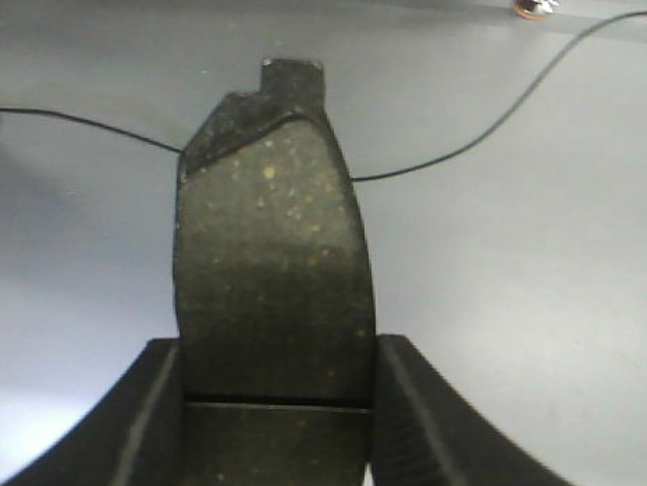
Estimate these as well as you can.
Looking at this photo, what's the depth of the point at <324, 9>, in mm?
1517 millimeters
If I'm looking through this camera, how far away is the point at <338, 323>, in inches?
4.6 inches
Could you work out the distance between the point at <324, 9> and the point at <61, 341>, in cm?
91.1 centimeters
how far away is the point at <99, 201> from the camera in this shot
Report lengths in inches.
43.6 inches
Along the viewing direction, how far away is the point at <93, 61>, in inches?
47.6 inches
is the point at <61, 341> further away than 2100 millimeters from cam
no
